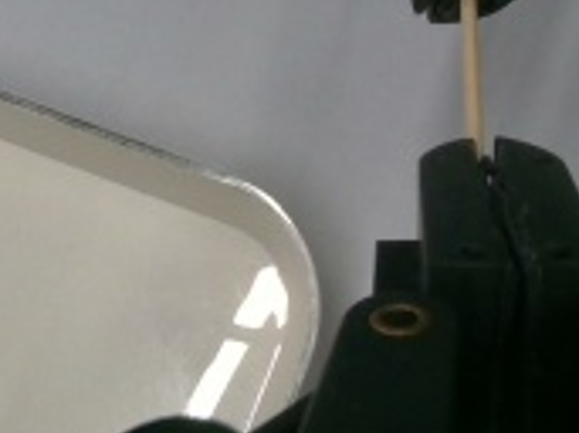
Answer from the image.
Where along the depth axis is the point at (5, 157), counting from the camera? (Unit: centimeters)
19.1
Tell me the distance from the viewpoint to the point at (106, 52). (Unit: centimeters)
19.6
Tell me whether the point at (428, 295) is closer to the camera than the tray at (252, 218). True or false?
true
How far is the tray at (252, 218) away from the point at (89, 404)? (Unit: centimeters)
5.5
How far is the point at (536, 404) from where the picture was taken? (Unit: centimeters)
7.7
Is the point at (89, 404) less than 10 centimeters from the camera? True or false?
false
